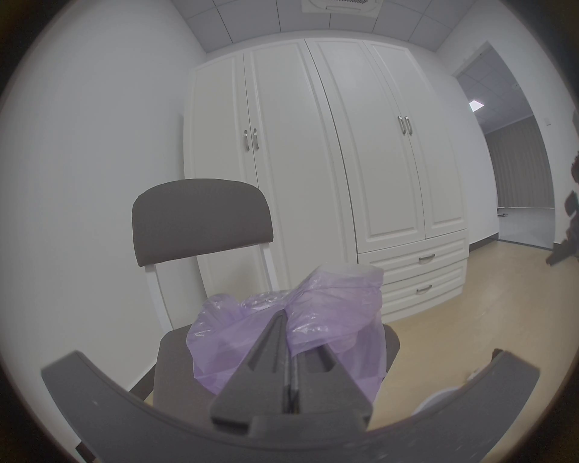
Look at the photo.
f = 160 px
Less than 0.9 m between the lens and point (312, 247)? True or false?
True
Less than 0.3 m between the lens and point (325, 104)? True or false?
False
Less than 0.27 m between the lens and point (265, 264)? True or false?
False
